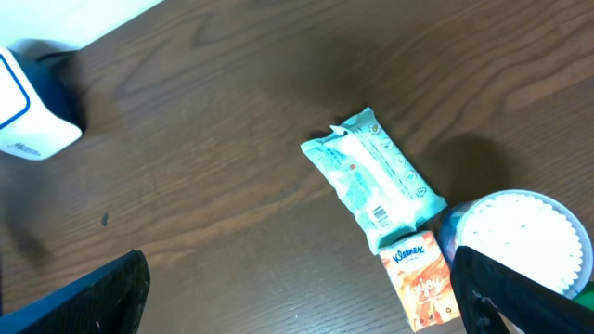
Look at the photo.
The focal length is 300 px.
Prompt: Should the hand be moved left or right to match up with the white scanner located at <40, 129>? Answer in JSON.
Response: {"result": "left"}

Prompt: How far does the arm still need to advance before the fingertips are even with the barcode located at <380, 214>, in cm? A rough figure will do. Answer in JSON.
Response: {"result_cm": 18}

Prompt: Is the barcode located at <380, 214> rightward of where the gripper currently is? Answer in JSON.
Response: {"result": true}

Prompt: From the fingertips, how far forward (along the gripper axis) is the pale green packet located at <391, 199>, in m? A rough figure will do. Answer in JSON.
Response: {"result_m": 0.18}

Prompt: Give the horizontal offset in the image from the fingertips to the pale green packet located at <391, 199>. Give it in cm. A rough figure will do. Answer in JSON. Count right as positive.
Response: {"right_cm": 9}

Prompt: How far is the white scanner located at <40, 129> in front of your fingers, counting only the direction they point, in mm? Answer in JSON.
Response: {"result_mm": 291}

